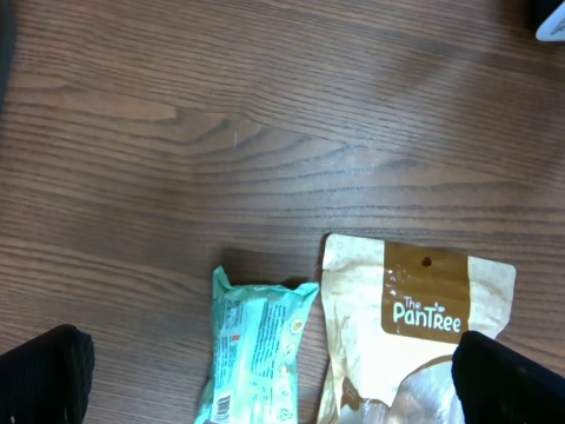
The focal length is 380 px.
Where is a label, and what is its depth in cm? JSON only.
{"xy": [426, 278], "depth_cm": 28.0}
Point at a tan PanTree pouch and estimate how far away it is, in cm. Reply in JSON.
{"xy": [407, 295], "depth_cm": 27.4}
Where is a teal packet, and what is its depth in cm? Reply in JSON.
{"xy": [259, 318], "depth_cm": 26.8}
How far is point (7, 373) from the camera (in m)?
0.069
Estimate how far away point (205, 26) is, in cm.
28.3
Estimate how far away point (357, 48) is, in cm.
28.6
